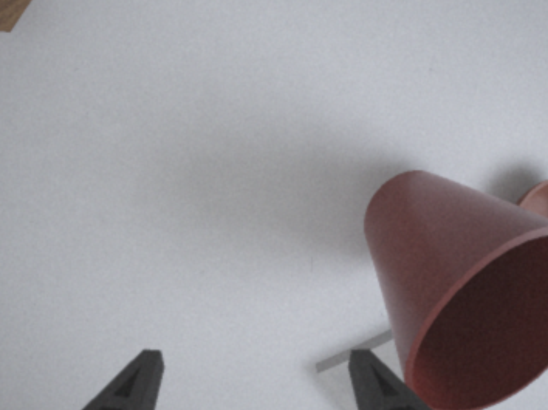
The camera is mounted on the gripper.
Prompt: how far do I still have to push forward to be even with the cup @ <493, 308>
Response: About 0.063 metres, forward only.

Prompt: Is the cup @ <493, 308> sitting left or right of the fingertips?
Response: Right, judging by the image.

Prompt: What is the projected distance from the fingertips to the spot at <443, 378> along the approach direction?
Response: 0.036 metres forward.

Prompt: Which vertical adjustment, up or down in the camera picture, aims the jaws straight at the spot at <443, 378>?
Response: It's down.

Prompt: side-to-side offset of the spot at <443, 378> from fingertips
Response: Looks like 0.084 metres right.

